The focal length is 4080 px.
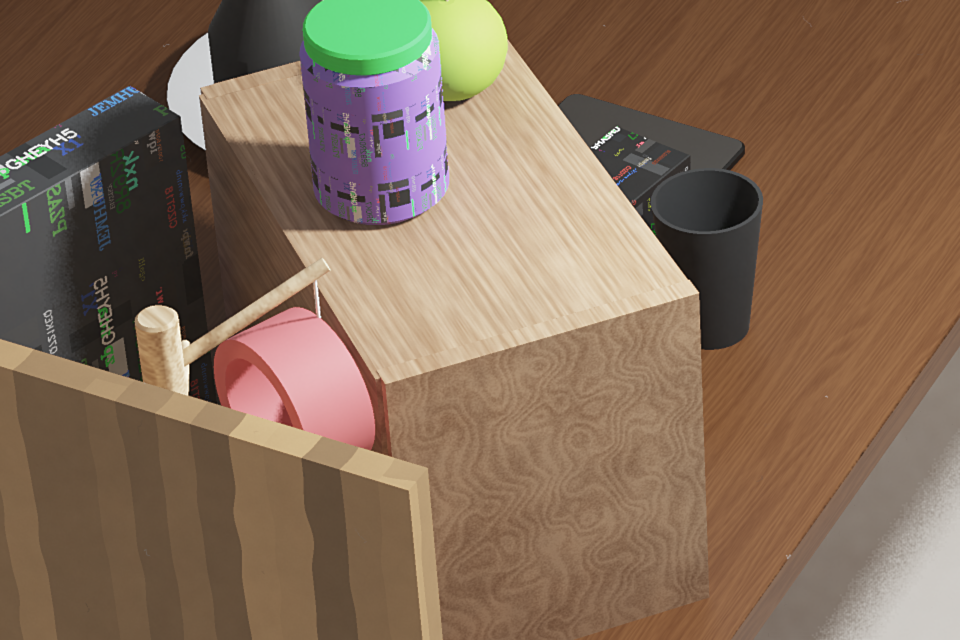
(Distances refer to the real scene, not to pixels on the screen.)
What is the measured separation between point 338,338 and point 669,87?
2.439 ft

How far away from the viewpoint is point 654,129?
305.5 cm

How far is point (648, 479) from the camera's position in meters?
2.57

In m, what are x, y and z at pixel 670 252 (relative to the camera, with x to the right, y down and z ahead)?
(0.131, -0.046, 2.804)

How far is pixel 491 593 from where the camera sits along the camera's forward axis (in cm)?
257.1

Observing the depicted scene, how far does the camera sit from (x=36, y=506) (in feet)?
7.40

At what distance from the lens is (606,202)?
8.455 feet

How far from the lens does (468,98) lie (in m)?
2.68

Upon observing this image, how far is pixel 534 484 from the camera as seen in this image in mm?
2533

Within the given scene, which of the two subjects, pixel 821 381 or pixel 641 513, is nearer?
pixel 641 513

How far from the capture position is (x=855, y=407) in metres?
2.79

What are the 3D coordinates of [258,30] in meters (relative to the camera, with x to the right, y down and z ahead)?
(-0.149, -0.195, 2.749)

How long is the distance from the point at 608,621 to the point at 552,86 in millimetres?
624

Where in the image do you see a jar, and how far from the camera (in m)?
[374,109], 2.511 m

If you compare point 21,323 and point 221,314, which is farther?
point 221,314

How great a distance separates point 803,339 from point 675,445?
32.0 centimetres

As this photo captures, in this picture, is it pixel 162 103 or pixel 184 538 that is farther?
pixel 162 103

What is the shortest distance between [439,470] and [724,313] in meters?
0.40
